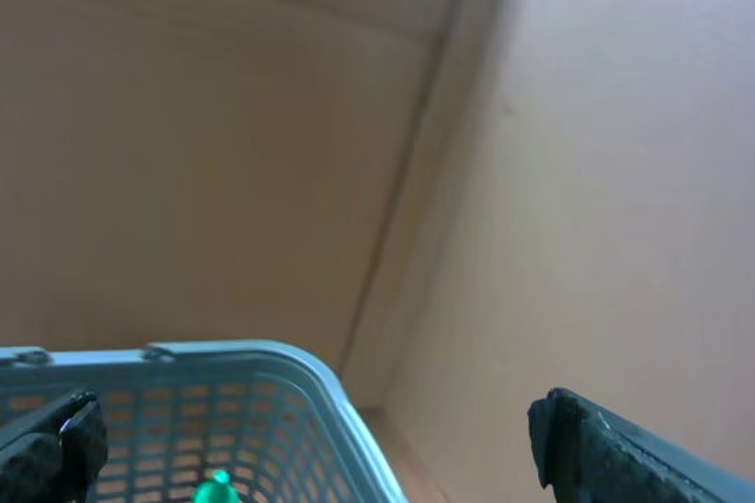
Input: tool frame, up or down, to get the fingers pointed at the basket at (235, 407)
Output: Move the gripper down.
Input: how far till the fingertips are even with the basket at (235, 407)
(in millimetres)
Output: Close to 287 millimetres.
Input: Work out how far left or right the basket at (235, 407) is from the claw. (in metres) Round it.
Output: Close to 0.10 metres to the left.
